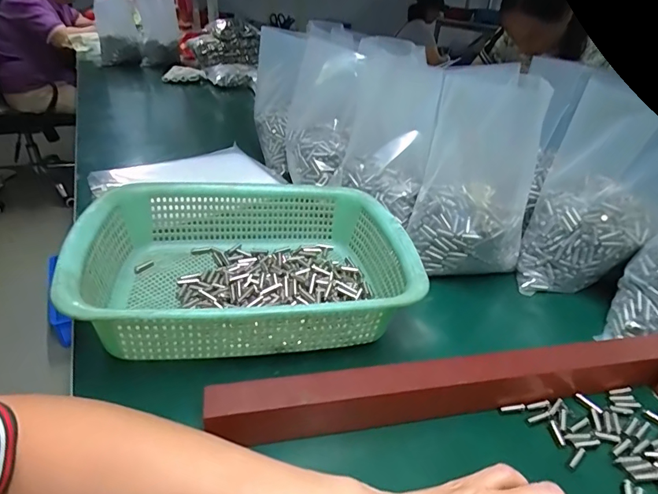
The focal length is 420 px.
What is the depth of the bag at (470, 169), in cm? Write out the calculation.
Endpoints: (499, 64), (455, 275)
Real size ≈ 24.8 cm
Size in pixels = sqrt((499 - 455)^2 + (275 - 64)^2) = 216 px
Distance from the camera = focal length * real size / size in pixels = 420 * 24.8 / 216 = 48.2 cm
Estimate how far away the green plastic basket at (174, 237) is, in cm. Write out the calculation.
Endpoints: (54, 270), (427, 272)
Real size ≈ 36.7 cm
Size in pixels = sqrt((427 - 54)^2 + (272 - 270)^2) = 373 px
Distance from the camera = focal length * real size / size in pixels = 420 * 36.7 / 373 = 41.3 cm
